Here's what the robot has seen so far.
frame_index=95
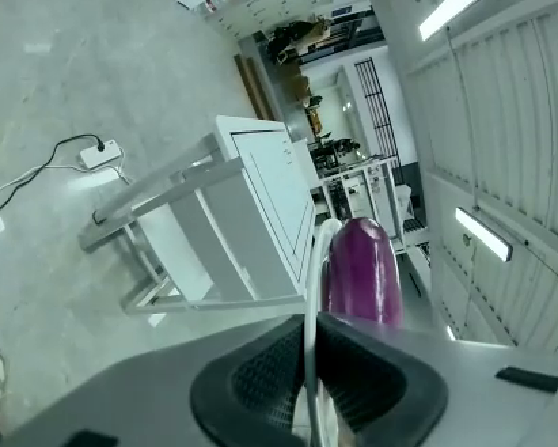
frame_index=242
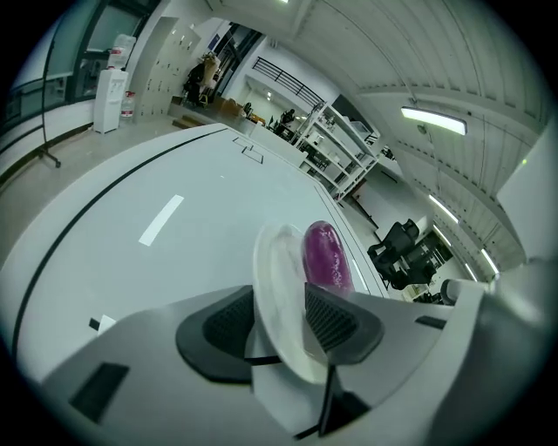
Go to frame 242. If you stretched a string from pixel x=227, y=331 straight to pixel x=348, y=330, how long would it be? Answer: The distance of pixel x=227, y=331 from pixel x=348, y=330 is about 6.3 cm.
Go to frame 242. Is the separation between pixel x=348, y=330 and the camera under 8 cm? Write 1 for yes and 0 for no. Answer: 1
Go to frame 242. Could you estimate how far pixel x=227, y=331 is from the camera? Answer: From where the picture was taken, pixel x=227, y=331 is about 5.7 cm away.
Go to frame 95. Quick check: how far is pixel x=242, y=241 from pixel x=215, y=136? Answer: A string stretched from pixel x=242, y=241 to pixel x=215, y=136 would measure 24.8 cm.
